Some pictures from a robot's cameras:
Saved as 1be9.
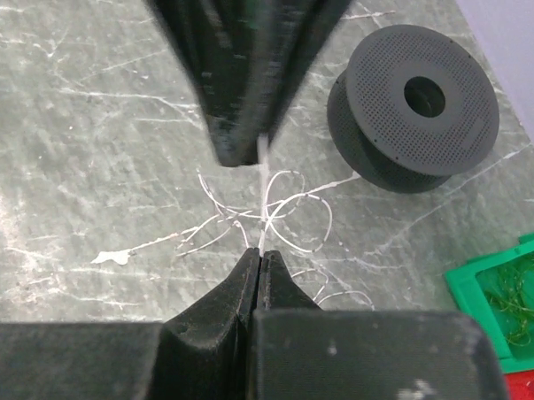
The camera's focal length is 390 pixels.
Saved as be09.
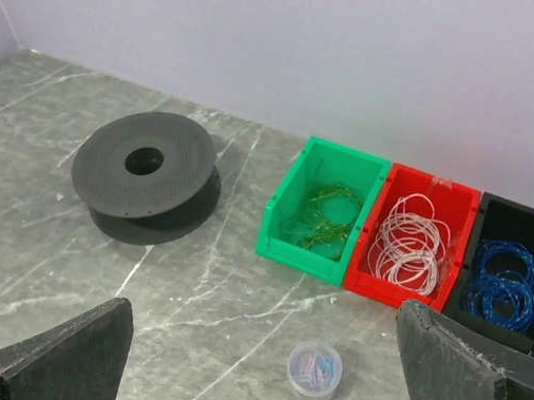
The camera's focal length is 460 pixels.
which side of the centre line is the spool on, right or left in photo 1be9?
Right.
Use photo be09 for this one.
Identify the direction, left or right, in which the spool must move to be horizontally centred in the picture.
Right.
